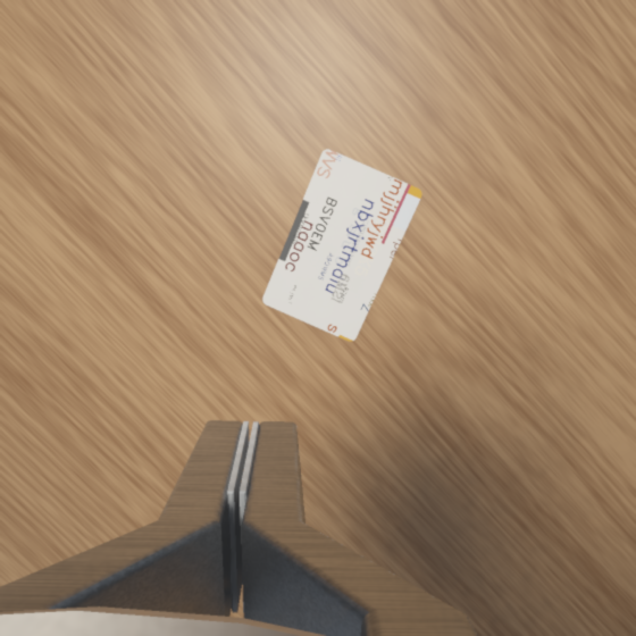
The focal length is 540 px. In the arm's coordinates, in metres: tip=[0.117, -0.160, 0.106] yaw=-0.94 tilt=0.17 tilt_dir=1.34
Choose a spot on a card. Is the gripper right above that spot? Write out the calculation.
Card: at (341, 244)
Spot straight below the gripper: (331, 297)
Error right in the image ≈ 0.004 m
Error up in the image ≈ 0.028 m
Image right, in the arm's axes = (cos(yaw), sin(yaw)) = (cos(-0.94), sin(-0.94)) = (0.590, -0.808)
Image up, in the arm's axes = (-sin(yaw), cos(yaw)) = (0.808, 0.590)
Move = error right × image right + error up × image up = 0.004 × (0.590, -0.808) + 0.028 × (0.808, 0.590) = (0.025, 0.013) m
New position = tip + move = (0.117, -0.160) + (0.025, 0.013) = (0.142, -0.147) m
Distance to move = √(0.025² + 0.013²) = 0.028 m
Lined up (within 0.02 m)? 0.028 ≥ 0.02, so no
